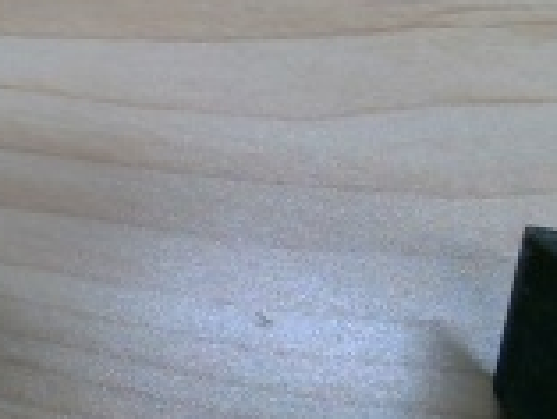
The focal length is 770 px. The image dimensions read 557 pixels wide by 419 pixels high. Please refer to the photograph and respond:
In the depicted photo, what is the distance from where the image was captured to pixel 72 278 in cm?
10.4

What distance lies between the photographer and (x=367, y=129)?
125 mm

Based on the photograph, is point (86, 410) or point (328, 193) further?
point (328, 193)

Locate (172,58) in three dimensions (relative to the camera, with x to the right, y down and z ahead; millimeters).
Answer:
(-18, -25, 126)

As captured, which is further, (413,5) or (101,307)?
(413,5)

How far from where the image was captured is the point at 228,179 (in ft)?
0.383

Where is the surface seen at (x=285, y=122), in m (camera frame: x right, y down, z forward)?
(0.001, -0.014, 0.124)

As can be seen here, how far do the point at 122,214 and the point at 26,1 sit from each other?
4.5 centimetres

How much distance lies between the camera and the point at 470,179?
4.88 inches

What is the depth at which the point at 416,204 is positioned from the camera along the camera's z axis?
12.0cm

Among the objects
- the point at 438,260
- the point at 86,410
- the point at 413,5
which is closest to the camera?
the point at 86,410

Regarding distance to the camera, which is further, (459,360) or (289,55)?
(289,55)

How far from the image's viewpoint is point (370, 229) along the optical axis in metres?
0.117

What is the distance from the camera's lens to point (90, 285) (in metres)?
0.104

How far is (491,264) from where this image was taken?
0.385 ft

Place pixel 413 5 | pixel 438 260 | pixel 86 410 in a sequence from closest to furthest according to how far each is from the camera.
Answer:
pixel 86 410 < pixel 438 260 < pixel 413 5

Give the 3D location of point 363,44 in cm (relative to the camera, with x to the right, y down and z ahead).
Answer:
(1.3, -2.7, 13.4)

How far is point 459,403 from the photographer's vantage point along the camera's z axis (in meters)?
0.106

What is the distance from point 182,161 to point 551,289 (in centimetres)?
5.4

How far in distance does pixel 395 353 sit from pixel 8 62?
74 millimetres
